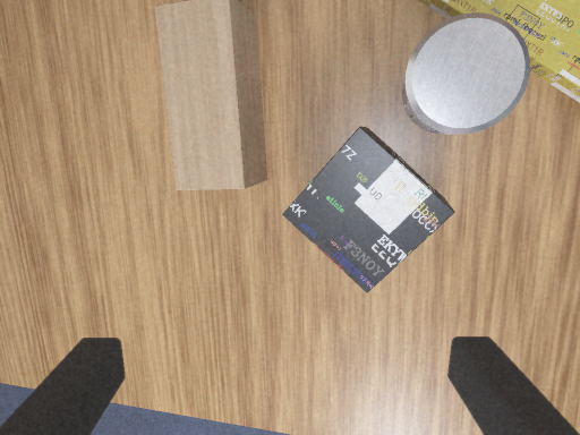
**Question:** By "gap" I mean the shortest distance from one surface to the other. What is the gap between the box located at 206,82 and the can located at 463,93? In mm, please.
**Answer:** 136

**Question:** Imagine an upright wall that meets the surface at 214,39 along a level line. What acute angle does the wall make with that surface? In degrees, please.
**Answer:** 90

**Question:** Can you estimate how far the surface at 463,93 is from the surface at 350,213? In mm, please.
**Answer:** 113

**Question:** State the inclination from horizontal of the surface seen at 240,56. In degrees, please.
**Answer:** 90

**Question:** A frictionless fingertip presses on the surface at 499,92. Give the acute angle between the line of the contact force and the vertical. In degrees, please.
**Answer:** 0

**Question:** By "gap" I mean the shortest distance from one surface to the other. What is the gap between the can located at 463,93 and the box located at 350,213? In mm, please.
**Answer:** 30

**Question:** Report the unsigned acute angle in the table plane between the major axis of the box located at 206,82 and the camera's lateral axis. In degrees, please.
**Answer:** 87

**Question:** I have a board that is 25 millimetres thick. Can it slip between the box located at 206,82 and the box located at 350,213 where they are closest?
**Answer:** Yes.

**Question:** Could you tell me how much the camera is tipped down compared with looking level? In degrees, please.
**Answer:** 71

